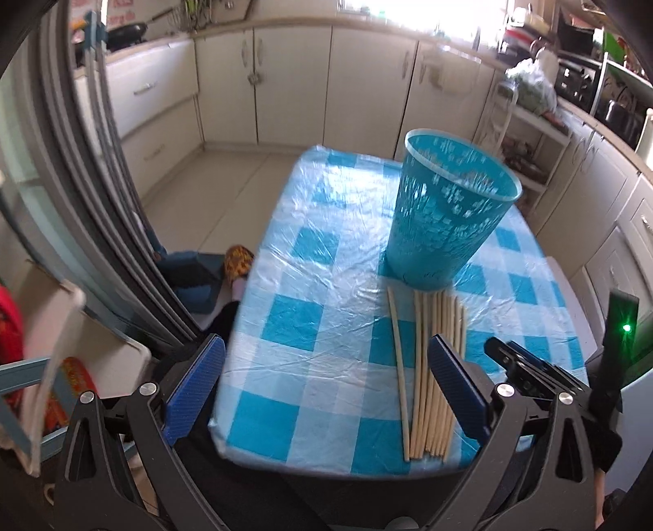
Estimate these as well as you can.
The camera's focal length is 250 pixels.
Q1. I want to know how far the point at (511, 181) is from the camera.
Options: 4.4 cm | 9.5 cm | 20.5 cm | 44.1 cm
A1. 20.5 cm

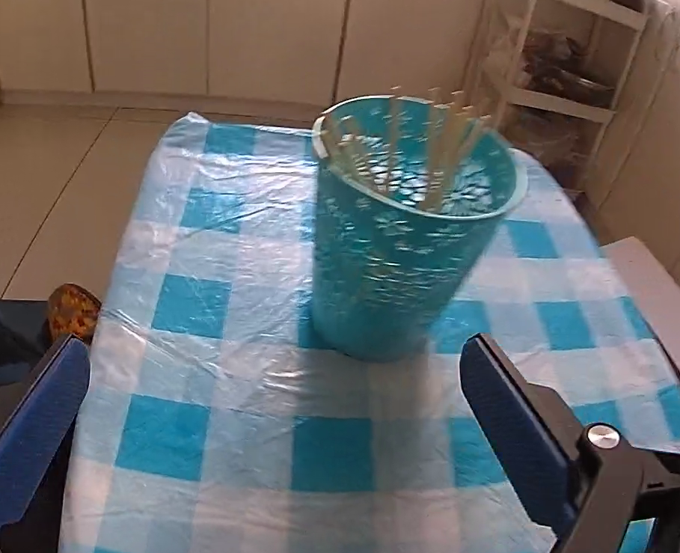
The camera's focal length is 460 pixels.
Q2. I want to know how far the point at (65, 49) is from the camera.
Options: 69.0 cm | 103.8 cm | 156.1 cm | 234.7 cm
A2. 103.8 cm

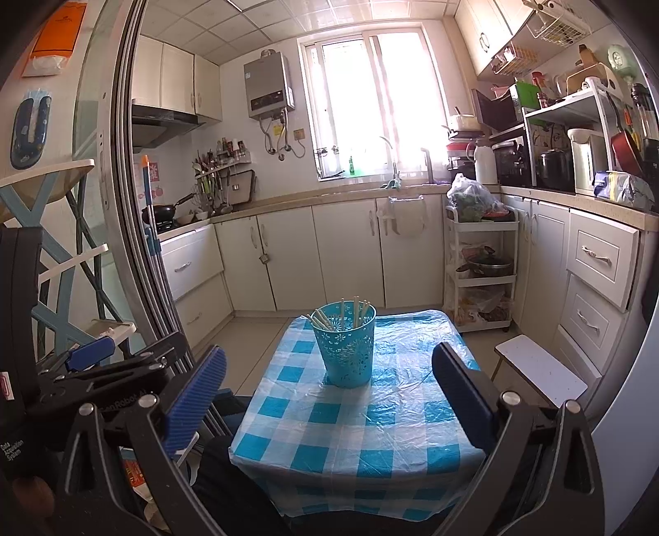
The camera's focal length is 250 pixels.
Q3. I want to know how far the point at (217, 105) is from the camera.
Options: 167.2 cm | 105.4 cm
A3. 167.2 cm

